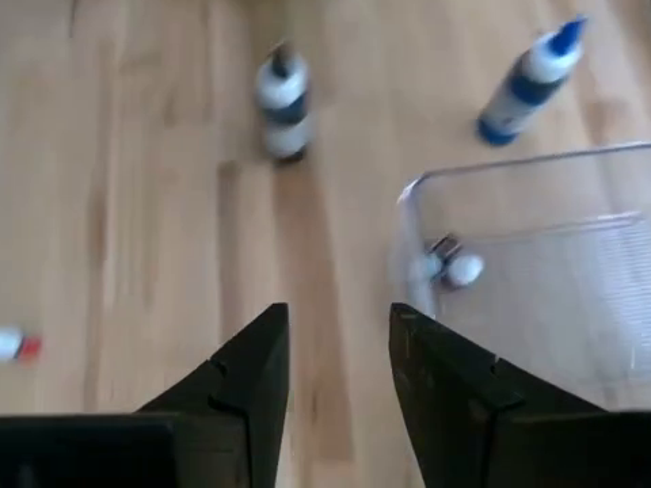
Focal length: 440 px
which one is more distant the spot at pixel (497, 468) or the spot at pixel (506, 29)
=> spot at pixel (506, 29)
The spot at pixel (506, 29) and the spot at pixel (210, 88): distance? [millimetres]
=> 271
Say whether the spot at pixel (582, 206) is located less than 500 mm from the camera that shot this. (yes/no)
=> Yes.
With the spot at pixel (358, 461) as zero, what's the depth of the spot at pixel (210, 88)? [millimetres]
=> 76
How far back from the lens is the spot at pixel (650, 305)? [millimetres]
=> 339
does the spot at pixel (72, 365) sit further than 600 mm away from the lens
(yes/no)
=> No.
